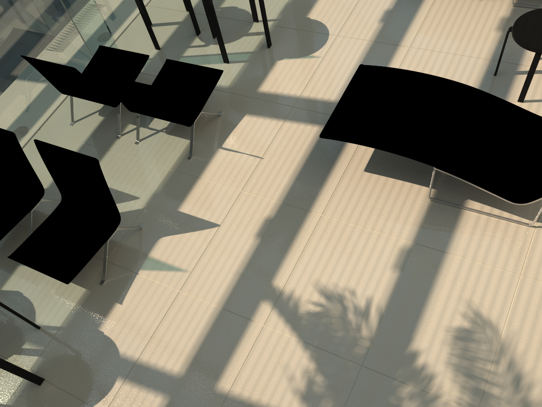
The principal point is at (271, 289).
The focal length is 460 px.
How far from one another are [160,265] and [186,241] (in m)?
0.31

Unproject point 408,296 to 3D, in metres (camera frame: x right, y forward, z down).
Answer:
(1.06, 3.57, 0.05)

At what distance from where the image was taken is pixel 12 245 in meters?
4.50

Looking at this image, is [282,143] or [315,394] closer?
[315,394]

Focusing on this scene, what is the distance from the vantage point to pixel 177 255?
412 centimetres

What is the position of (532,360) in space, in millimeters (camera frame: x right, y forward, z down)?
(1813, 3203, 493)

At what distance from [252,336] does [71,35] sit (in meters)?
4.15

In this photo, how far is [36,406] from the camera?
368 cm

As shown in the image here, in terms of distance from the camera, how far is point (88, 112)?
17.1 feet

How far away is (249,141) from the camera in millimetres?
4600

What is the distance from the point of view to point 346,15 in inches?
206

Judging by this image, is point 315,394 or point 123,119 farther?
point 123,119

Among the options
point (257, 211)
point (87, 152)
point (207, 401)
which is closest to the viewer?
point (207, 401)

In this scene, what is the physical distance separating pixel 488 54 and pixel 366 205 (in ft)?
7.08

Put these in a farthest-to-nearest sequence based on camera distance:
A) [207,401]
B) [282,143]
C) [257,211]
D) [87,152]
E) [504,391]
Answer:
[87,152] > [282,143] > [257,211] > [207,401] > [504,391]

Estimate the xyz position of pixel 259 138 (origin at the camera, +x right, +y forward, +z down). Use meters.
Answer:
(-0.11, 4.59, -1.50)

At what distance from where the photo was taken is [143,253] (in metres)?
4.19

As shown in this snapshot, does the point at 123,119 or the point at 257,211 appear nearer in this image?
the point at 257,211

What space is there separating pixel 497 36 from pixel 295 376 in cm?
404

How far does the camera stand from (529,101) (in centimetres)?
424

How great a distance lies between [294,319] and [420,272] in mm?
1060

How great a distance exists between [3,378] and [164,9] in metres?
4.86

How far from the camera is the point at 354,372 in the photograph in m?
3.37
